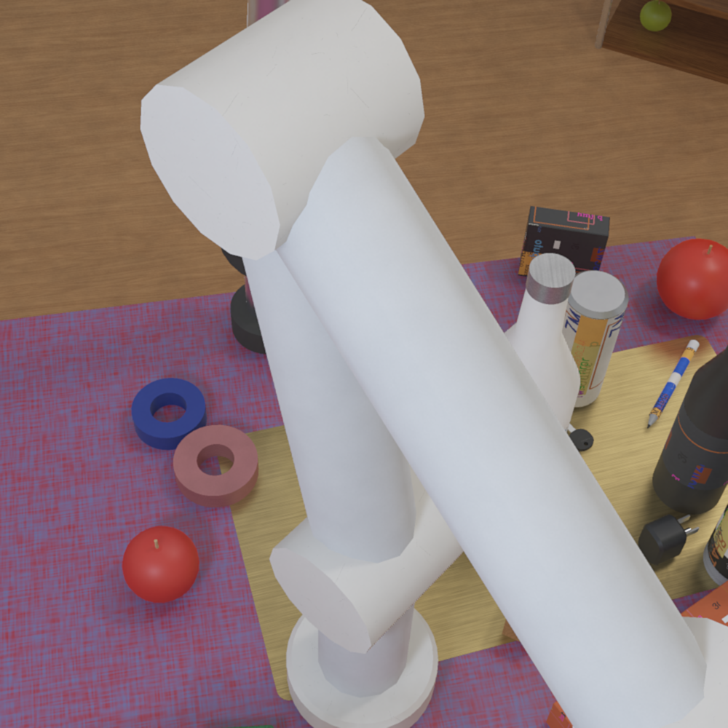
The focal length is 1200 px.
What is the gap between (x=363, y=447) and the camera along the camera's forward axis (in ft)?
2.149

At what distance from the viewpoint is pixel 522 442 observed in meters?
0.510

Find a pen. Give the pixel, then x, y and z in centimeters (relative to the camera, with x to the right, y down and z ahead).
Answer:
[673,382], at (28.2, 1.7, 109.6)

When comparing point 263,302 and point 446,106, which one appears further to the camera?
point 446,106

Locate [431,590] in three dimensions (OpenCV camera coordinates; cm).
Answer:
(5.5, 18.4, 97.3)

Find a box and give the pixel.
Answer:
[565, 238]

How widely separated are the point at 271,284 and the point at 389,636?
0.326 meters

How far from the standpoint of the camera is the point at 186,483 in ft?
3.298

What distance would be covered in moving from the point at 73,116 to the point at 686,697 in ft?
7.976

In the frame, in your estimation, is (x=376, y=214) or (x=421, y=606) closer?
(x=376, y=214)

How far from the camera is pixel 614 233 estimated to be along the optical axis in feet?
8.290

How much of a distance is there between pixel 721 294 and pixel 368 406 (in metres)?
0.579

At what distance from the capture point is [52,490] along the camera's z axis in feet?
3.346

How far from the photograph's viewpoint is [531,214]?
3.715 feet

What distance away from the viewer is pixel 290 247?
1.719 ft

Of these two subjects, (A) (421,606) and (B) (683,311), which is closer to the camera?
(A) (421,606)

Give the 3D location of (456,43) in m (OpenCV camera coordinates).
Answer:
(0.222, -0.774, 2.895)

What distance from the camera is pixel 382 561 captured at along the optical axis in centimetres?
72.8

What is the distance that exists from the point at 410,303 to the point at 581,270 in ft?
2.241
